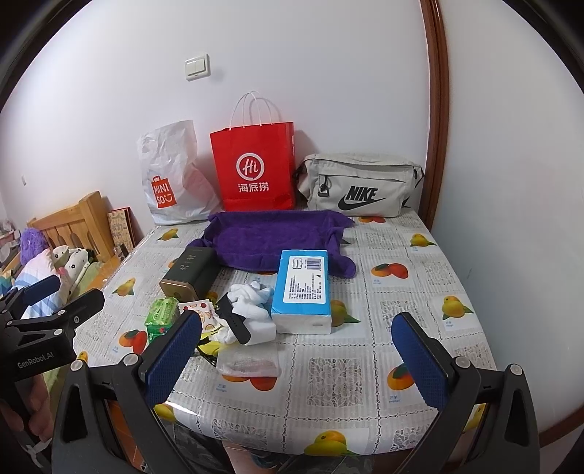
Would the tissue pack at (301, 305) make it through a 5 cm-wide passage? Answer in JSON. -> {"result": false}
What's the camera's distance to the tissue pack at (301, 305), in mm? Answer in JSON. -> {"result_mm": 326}
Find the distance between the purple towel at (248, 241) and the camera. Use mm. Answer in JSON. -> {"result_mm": 569}
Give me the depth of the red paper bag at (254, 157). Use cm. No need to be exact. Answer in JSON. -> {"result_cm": 60}
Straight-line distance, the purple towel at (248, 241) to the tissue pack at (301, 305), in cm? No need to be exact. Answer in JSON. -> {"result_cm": 29}
